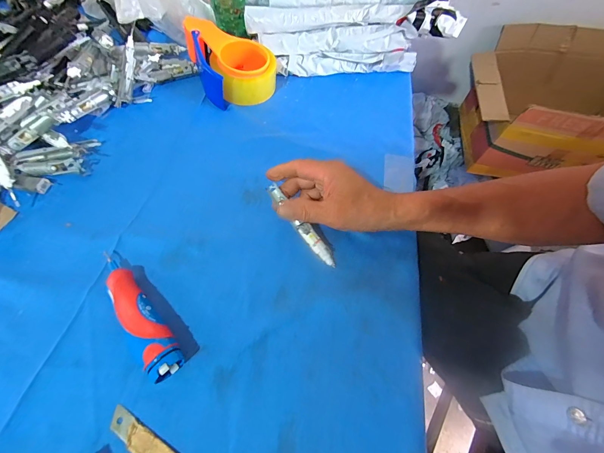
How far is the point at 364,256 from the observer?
14.01 inches

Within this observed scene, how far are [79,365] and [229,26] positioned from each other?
53.9cm

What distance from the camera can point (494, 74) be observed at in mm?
765

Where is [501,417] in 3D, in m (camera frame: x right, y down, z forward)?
(0.240, 0.230, 0.350)

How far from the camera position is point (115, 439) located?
0.27m

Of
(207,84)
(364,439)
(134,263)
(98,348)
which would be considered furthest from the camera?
(207,84)

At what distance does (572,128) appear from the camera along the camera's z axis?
669mm

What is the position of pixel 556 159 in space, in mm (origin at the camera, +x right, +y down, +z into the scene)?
(654, -172, 750)

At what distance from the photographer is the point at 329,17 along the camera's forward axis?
0.48 meters

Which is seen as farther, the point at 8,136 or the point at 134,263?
the point at 8,136

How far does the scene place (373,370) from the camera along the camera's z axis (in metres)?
0.30

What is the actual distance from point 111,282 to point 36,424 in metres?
0.14

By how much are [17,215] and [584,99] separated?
1.39m

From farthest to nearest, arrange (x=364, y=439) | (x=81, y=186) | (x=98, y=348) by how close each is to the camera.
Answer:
(x=81, y=186)
(x=98, y=348)
(x=364, y=439)

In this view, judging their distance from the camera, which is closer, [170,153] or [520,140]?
[170,153]

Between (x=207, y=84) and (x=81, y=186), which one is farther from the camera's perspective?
(x=207, y=84)

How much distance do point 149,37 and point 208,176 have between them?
37.1 cm

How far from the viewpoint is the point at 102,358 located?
297mm

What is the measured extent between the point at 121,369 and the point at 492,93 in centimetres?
94.6

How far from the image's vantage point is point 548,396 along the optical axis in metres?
0.30

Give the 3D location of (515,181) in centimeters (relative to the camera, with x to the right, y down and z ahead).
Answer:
(22.8, -4.8, 31.1)

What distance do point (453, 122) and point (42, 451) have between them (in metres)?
1.25

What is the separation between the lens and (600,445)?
259 mm
